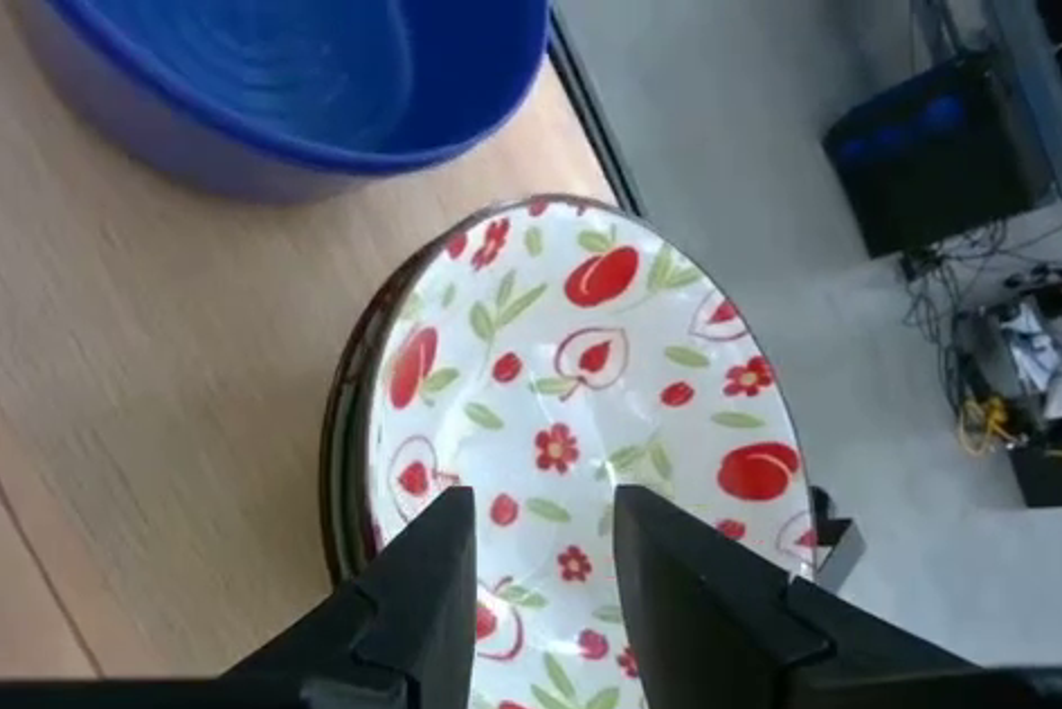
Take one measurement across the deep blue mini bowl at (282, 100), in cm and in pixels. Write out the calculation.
Actual size ~ 10.0 cm
Edge pixels: (66, 101), (520, 101)
Size in the image = 520 - 66 = 454 px
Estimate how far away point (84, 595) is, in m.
0.269
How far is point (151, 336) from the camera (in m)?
0.162
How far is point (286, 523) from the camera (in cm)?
17.1
